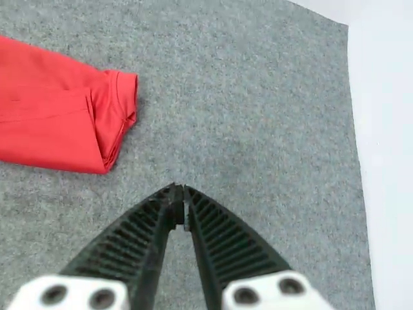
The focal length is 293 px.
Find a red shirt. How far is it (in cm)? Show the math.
Location: (57, 123)
Endpoints: (55, 168), (70, 58)
Size in pixels = sqrt((70 - 55)^2 + (168 - 58)^2) = 111 px
True size ≈ 12.3 cm
Distance from the camera = focal length * true size / size in pixels = 293 * 12.3 / 111 = 32.5 cm
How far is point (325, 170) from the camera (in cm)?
48.7
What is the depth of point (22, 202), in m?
0.289
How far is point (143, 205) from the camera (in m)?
0.116
